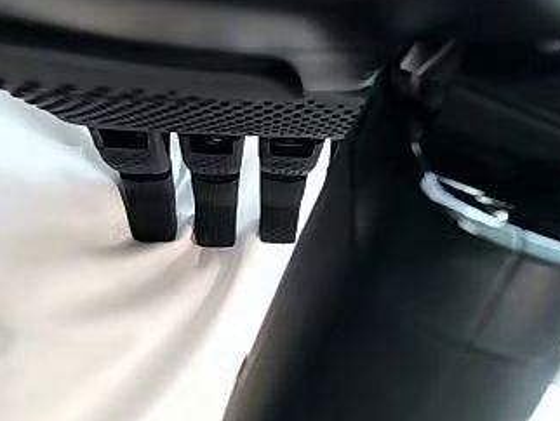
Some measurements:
Q: For this image, determine the depth of pixel (449, 263).
A: 5.4 centimeters.
Q: Tell me the distance from the viewpoint to pixel (306, 329).
A: 6.4 centimeters.
Q: Compute the depth of pixel (324, 225) in camera coordinates.
A: 6.5 centimeters.
Q: Which is further into the scene, pixel (329, 68) or pixel (237, 206)?
A: Pixel (237, 206).
Q: Pixel (324, 225) from pixel (306, 329), distance?
A: 1.3 centimeters.
Q: Tell me the distance between the camera and pixel (327, 227).
A: 6.4 centimeters.
